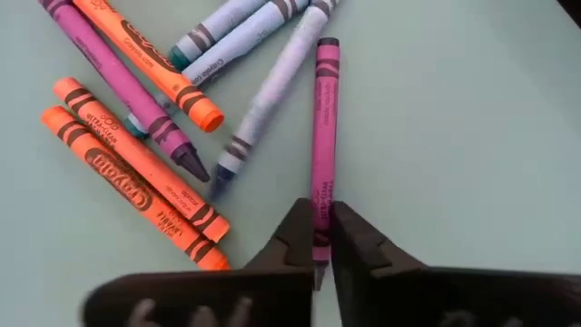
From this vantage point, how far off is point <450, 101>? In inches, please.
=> 4.3 in.
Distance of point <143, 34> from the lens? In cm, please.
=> 10.7 cm.
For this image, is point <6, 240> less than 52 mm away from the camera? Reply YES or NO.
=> NO.
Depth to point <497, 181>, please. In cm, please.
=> 11.1 cm.
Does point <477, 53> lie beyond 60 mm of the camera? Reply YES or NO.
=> YES.
